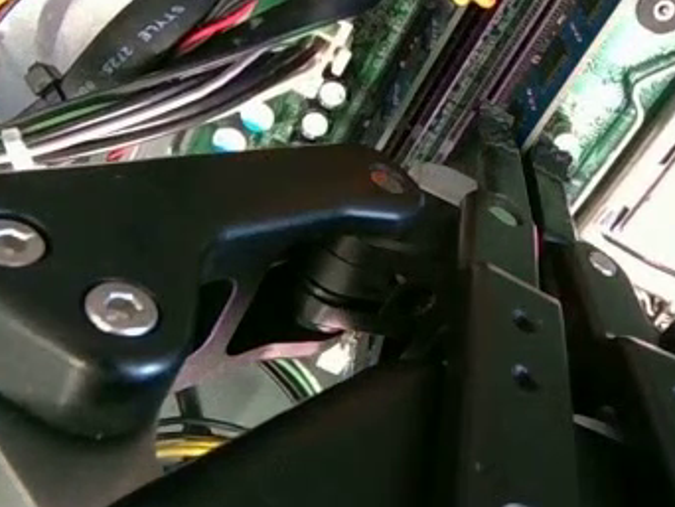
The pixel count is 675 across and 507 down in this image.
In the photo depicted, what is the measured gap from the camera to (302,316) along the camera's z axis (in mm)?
111

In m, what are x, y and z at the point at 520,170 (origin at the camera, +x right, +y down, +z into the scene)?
(0.034, -0.015, 0.141)

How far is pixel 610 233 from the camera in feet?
0.63

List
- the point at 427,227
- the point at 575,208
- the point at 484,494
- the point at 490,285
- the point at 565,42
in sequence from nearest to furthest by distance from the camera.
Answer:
the point at 484,494 < the point at 490,285 < the point at 427,227 < the point at 565,42 < the point at 575,208

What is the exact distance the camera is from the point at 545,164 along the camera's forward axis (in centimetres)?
15.0

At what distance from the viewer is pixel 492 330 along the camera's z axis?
8.7cm

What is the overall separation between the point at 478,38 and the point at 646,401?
0.10 metres

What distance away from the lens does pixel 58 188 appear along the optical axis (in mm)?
85

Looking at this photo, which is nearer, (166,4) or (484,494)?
(484,494)

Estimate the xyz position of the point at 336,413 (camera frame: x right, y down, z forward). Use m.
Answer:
(0.000, 0.016, 0.078)

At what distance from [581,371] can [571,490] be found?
36 millimetres

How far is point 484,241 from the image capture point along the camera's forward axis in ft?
0.36

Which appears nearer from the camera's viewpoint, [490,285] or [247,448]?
[247,448]

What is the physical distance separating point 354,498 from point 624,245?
14.5 centimetres

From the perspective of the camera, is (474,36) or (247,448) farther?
(474,36)

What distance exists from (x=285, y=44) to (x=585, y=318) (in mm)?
76

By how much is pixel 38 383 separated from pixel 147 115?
6.6 centimetres

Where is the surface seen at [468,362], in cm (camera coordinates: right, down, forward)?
(1.4, 1.1, 8.1)

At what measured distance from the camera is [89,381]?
69mm

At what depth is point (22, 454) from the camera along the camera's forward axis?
0.07 metres

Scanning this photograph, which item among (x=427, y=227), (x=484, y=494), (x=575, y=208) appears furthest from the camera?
(x=575, y=208)

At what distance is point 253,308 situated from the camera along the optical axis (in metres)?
0.11
